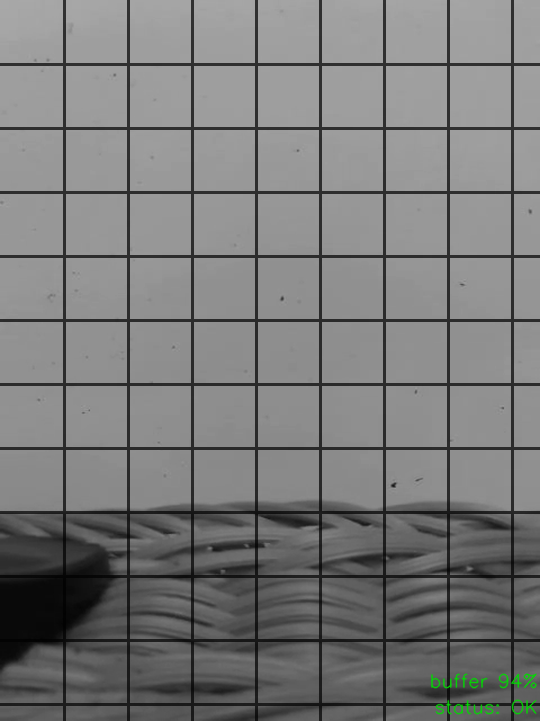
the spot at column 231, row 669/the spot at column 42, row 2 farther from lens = the spot at column 42, row 2
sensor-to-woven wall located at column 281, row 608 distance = 10.1 cm
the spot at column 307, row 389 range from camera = 26.5 cm
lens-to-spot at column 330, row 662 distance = 9.1 cm
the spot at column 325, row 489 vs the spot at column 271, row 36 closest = the spot at column 271, row 36
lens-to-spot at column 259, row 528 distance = 12.2 cm
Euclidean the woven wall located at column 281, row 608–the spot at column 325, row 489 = 18.7 cm
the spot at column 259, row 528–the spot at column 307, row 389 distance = 14.6 cm
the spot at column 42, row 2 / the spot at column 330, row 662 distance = 20.0 cm
